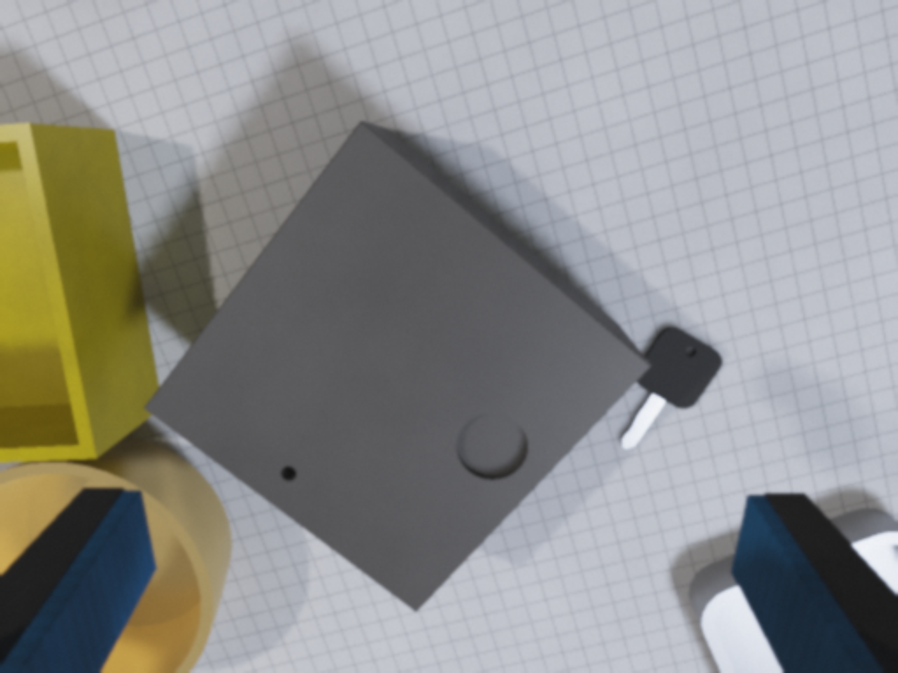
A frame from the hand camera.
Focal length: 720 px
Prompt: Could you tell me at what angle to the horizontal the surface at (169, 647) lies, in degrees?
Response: approximately 80°

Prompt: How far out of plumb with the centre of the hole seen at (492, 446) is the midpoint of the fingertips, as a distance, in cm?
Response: approximately 5 centimeters

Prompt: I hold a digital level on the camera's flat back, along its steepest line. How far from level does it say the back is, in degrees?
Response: approximately 14°

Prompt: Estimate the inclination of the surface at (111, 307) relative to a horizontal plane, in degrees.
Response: approximately 90°

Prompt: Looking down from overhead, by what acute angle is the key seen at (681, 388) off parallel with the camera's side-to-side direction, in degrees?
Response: approximately 60°

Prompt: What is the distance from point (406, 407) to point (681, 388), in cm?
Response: approximately 12 centimeters

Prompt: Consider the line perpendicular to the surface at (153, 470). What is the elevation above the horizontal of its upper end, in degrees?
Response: approximately 10°

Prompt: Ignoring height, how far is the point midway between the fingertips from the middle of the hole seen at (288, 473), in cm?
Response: approximately 9 centimeters

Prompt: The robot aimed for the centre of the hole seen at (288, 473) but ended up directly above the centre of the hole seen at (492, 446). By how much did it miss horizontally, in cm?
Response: approximately 7 centimeters

